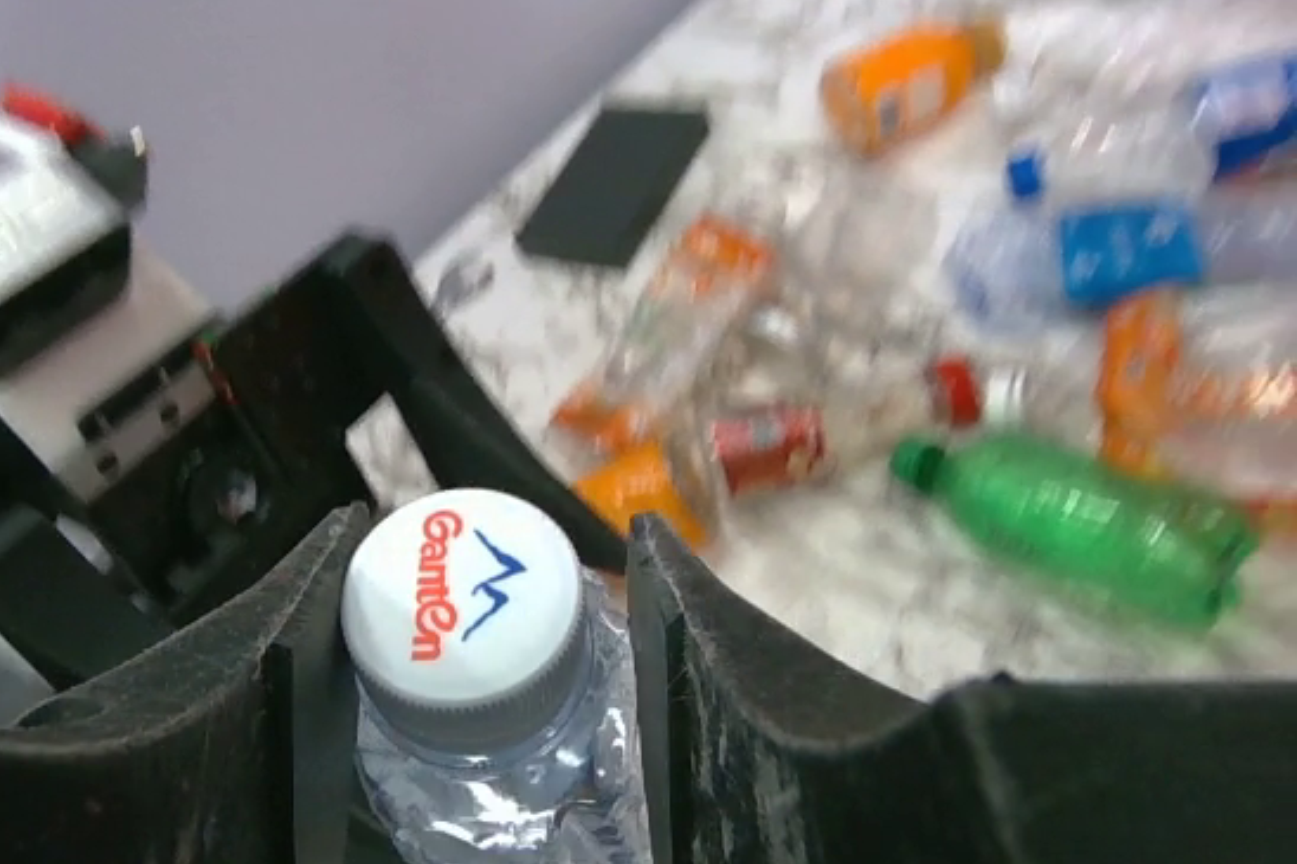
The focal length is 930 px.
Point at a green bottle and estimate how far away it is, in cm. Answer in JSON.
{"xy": [1163, 547], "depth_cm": 37.7}
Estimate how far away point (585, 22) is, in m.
0.853
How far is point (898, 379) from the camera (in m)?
0.541
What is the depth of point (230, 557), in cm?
25.3
